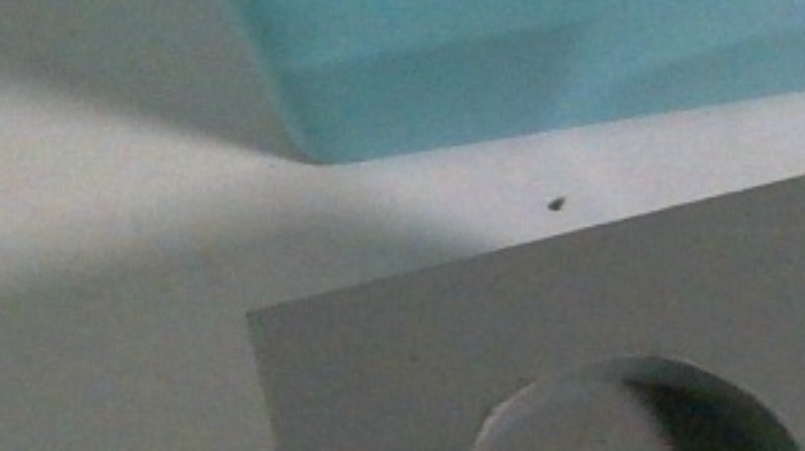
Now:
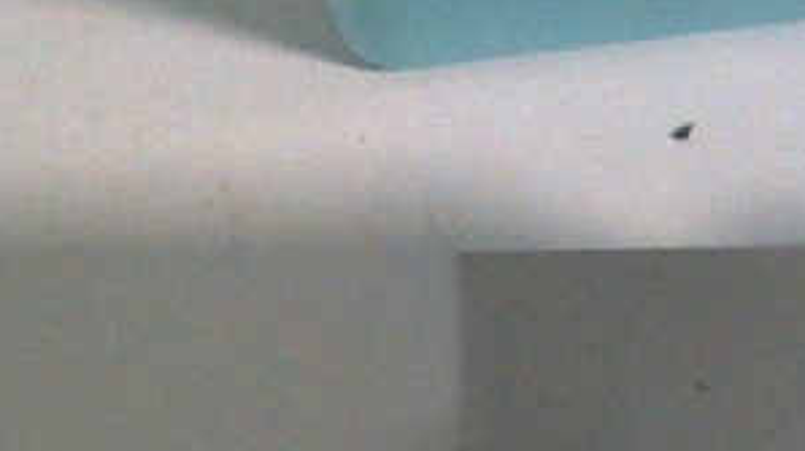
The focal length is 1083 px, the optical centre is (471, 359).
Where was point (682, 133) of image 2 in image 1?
[556, 205]
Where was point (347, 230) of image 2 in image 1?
[302, 289]
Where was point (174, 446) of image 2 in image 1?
out of view
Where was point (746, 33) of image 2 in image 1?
[607, 126]
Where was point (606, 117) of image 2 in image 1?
[500, 195]
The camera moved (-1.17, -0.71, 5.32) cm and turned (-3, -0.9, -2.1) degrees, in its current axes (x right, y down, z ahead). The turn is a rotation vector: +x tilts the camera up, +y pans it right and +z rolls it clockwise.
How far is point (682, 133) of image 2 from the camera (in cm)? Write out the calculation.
Same point in image 1: (556, 205)
Lens distortion: small
Corrected for the turn = (556, 205) rotated by (3, 0.9, 2.1) degrees = (581, 150)
Parallax in x = 581 - 682 = -101 px
Pixels from centre = 581 - 471 = 110 px
Depth = (focal length * move right - pixels from centre * move ahead) / parallax = (1083 * (-1.17) - 110 * 5.32) / (-101) = (-1267.11 - 585.2) / (-101) = -1852.31 / (-101) = 18.3 cm
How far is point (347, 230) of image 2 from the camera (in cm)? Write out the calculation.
Same point in image 1: (302, 289)
Lens distortion: small
Corrected for the turn = (302, 289) rotated by (3, 0.9, 2.1) degrees = (322, 226)
Parallax in x = 322 - 347 = -25 px
Pixels from centre = 322 - 471 = -149 px
Depth = (focal length * move right - pixels from centre * move ahead) / parallax = (1083 * (-1.17) - (-149) * 5.32) / (-25) = (-1267.11 - (-792.68)) / (-25) = -474.43 / (-25) = 19.0 cm
